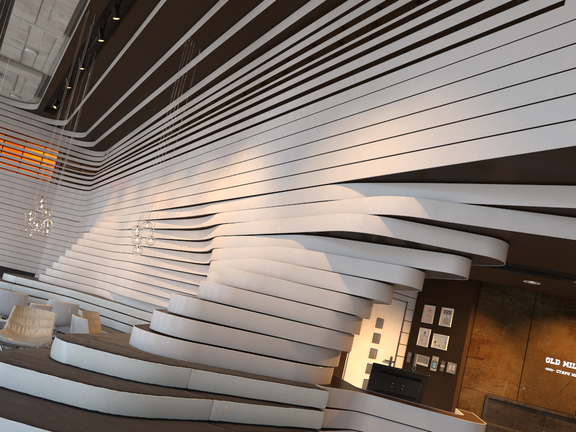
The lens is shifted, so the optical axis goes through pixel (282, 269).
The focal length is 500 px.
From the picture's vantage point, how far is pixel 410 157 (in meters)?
4.20

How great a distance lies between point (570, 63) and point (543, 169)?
0.70 metres

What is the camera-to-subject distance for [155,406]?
136 inches

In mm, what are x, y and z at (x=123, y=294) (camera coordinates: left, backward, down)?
(3312, -10345, 518)

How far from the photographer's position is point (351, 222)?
4514mm

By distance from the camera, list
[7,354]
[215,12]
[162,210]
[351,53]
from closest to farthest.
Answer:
[7,354] → [351,53] → [215,12] → [162,210]

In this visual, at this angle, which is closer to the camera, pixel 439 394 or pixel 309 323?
pixel 309 323

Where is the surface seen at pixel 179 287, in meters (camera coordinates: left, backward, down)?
(1.89, -9.10, 0.32)

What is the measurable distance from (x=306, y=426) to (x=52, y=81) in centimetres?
1221

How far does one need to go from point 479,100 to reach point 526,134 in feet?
1.83

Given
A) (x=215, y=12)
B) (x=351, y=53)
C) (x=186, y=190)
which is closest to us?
(x=351, y=53)

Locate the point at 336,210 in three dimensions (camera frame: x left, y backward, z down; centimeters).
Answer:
(-53, -489, -58)

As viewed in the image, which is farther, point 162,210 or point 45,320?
point 162,210

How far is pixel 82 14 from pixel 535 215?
8.74 meters

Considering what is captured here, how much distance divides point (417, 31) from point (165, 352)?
3.63 metres

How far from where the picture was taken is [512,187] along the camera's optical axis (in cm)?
388

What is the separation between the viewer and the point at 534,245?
13.8ft

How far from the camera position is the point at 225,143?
25.0ft

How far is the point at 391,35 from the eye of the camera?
4.83 m

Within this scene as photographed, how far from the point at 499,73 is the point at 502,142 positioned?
0.57 metres

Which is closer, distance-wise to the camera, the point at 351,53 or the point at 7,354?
the point at 7,354

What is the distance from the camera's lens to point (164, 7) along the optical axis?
7.87 metres

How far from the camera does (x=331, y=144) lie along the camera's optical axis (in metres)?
5.23
